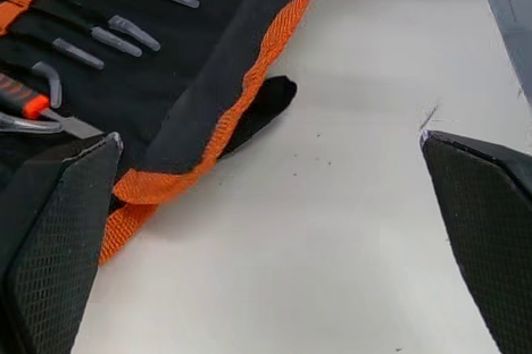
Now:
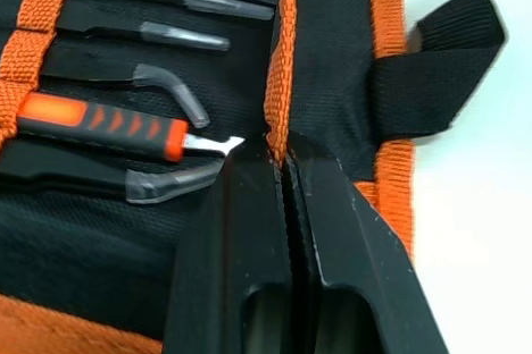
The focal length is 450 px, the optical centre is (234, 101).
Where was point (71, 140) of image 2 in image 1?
moved
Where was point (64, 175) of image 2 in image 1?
moved
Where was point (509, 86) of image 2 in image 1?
[392, 147]
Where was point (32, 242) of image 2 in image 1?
moved
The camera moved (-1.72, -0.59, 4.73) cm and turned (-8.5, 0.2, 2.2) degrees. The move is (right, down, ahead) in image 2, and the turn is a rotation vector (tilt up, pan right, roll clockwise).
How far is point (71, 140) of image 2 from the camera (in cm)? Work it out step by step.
In image 1: it moved, so can't triangulate
Depth by eye ≈ 10.4 cm
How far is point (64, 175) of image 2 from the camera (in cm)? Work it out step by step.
In image 1: it moved, so can't triangulate
Depth by eye ≈ 9.8 cm
